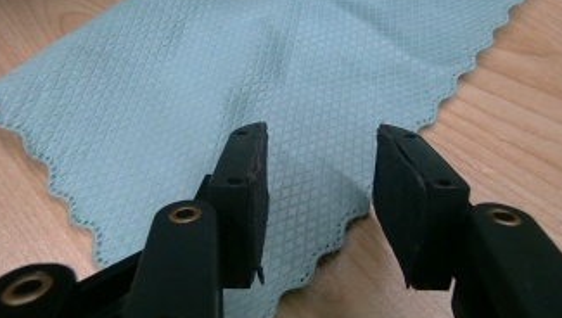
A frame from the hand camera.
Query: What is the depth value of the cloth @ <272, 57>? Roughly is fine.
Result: 143 millimetres.
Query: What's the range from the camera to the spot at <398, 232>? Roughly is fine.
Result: 82 millimetres.
